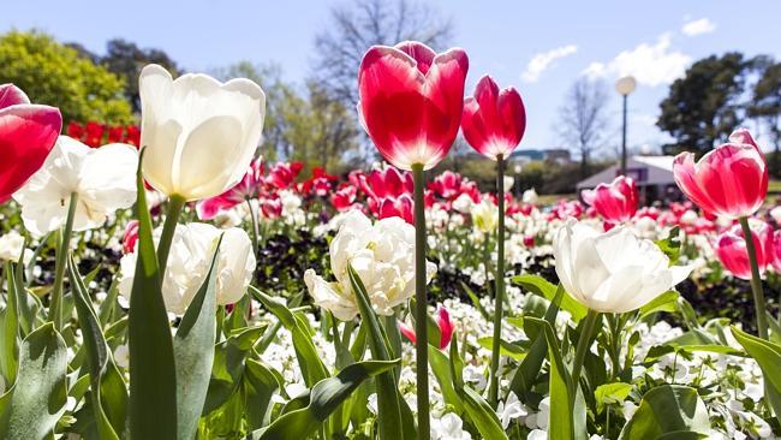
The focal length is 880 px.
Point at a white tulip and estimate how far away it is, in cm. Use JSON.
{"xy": [612, 267], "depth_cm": 56.4}
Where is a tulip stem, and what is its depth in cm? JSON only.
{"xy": [500, 289], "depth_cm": 70.2}
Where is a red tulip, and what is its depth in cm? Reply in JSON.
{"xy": [412, 101], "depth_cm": 52.0}
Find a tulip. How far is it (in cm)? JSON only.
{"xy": [498, 144], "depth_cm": 67.6}
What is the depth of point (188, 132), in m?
0.492
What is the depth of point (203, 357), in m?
0.499
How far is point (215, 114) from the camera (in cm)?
48.8
